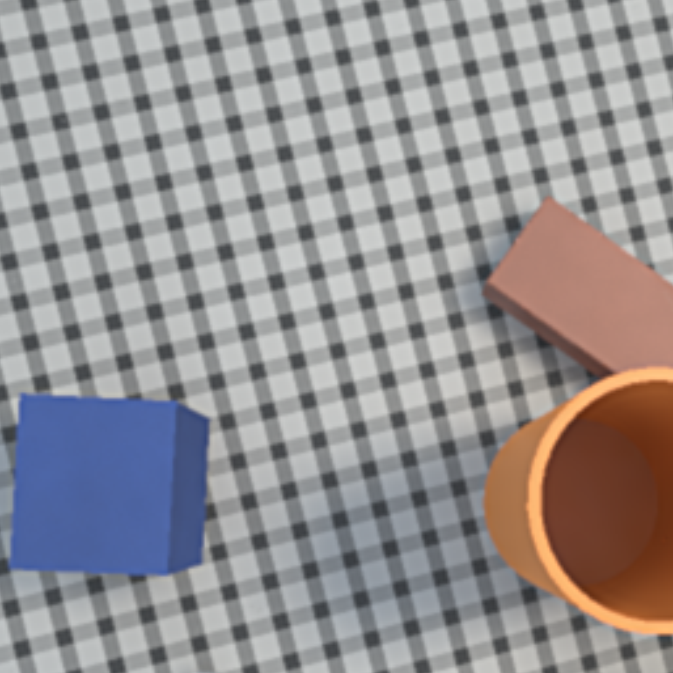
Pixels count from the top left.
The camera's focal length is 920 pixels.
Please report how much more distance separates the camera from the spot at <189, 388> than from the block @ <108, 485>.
around 58 mm

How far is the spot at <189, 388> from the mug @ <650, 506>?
around 173 mm

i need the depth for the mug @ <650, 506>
around 322 mm

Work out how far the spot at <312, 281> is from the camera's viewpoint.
around 348 mm

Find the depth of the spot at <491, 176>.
around 351 mm

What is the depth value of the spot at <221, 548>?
around 332 mm

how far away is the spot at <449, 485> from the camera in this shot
around 331 mm

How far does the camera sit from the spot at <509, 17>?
around 362 mm

